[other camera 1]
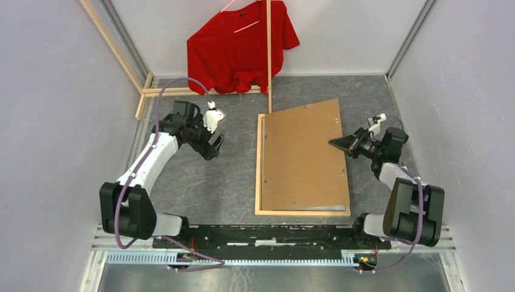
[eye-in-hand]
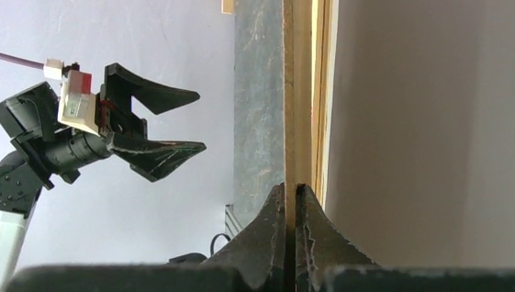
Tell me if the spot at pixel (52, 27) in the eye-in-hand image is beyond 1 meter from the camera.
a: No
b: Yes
a

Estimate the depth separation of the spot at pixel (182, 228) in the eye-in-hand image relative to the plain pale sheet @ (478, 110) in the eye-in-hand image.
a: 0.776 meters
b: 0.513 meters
a

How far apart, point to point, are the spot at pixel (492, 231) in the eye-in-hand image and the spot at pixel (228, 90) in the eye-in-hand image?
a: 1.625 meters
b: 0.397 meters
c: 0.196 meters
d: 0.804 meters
d

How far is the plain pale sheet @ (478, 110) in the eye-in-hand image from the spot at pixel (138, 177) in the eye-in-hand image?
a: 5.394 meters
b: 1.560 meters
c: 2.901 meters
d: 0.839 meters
d

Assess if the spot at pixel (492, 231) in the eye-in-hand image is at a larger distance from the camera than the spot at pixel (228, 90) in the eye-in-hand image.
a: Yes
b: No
b

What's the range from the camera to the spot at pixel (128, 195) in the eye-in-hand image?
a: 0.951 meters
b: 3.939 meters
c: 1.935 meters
a

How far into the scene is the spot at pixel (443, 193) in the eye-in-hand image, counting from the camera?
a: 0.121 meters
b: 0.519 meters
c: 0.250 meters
c

